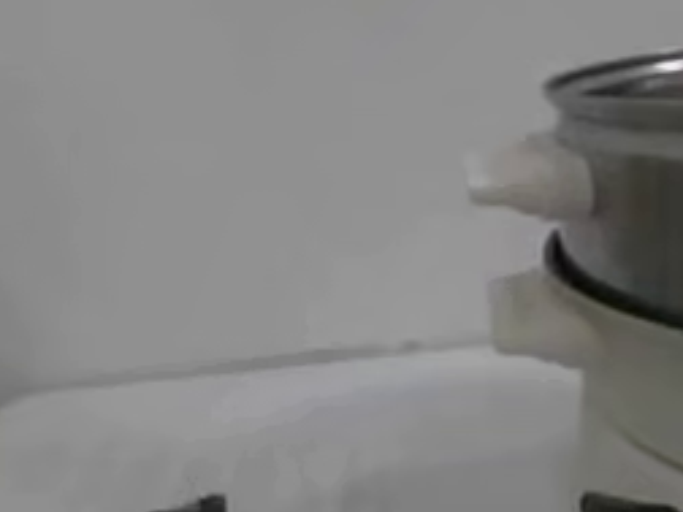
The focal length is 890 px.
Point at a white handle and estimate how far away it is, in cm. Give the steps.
Pixel: (529, 177)
Endpoints: (467, 176), (589, 176)
Size in pixels = 589 - 467 = 122 px
Real size ≈ 4.5 cm
Depth = focal length * real size / size in pixels = 890 * 4.5 / 122 = 32.8 cm
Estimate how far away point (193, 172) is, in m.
0.667
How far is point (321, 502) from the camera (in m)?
0.500
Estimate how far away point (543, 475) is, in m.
0.497
